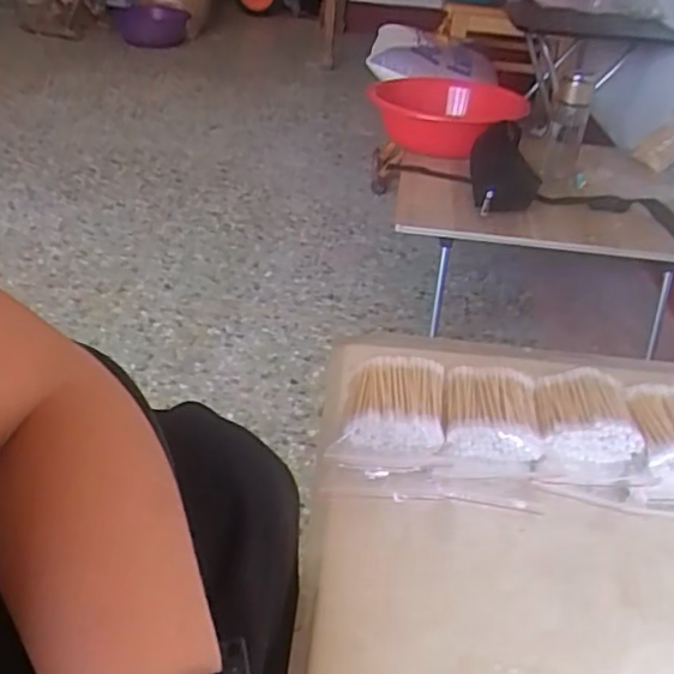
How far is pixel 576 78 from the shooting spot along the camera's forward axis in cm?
129.9

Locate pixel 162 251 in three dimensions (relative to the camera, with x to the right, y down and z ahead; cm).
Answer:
(-40.3, -19.8, 163.2)

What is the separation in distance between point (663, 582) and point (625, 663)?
70mm

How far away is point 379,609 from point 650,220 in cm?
104.4

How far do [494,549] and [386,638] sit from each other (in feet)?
0.30

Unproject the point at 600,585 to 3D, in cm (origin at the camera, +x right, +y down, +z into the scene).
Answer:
(15.4, 14.6, 41.5)

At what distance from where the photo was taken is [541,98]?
7.119ft

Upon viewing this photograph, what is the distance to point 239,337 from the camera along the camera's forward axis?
4.501 feet

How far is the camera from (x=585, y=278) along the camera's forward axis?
1.50m

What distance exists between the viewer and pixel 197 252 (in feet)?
5.49

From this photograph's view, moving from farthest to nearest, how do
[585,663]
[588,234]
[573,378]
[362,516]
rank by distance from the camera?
[588,234] > [573,378] > [362,516] > [585,663]

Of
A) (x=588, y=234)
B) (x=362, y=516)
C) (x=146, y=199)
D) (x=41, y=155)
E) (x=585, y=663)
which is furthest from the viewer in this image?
(x=41, y=155)

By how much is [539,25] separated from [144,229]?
1.12 metres

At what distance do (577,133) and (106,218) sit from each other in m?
1.14

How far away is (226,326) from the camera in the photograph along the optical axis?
1.41 meters

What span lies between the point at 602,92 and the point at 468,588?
171.7 cm

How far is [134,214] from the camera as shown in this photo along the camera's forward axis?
5.833 feet

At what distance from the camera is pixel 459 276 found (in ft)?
5.36

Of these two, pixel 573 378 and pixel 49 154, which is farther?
pixel 49 154

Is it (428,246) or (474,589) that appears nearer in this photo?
(474,589)

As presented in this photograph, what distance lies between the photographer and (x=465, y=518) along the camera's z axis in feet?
1.46

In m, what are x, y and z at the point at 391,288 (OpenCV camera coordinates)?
(0.120, -0.107, 1.561)

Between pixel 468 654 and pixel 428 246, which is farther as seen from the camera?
pixel 428 246
